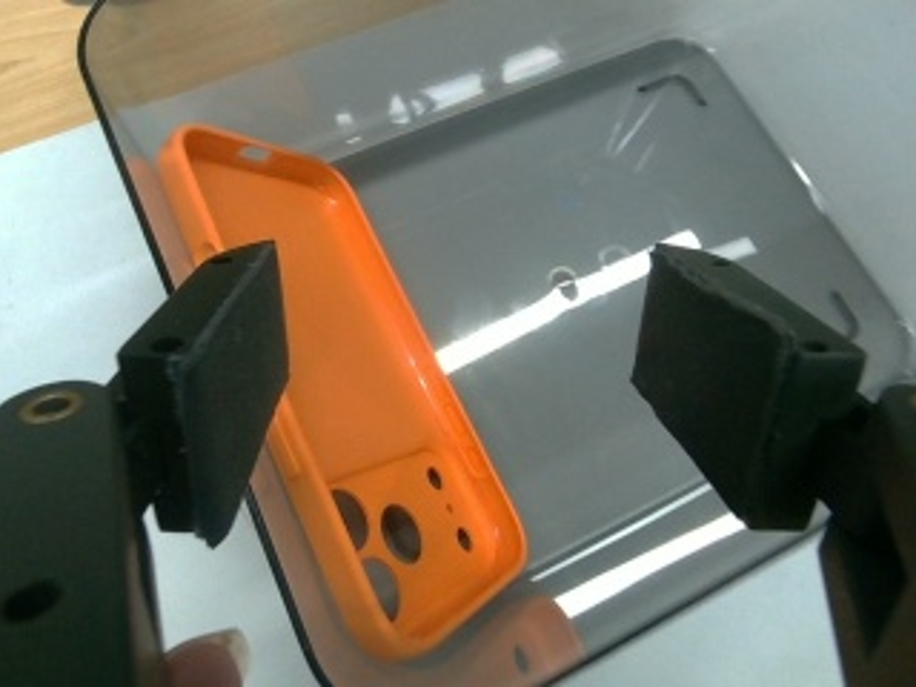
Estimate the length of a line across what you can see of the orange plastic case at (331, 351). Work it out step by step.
Physical span ≈ 16.3 cm
Edges: (233, 135), (455, 625)
Span in the image = sqrt((455 - 233)^2 + (625 - 135)^2) = 538 px
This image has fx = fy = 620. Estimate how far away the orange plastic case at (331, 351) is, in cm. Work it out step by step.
Distance = focal length * physical span / span in the image = 620 * 16.3 / 538 = 18.8 cm
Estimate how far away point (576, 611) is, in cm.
19.7
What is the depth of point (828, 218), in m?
0.243
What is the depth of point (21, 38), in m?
0.275
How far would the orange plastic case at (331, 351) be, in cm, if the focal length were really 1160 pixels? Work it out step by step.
Distance = focal length * physical span / span in the image = 1160 * 16.3 / 538 = 35.1 cm
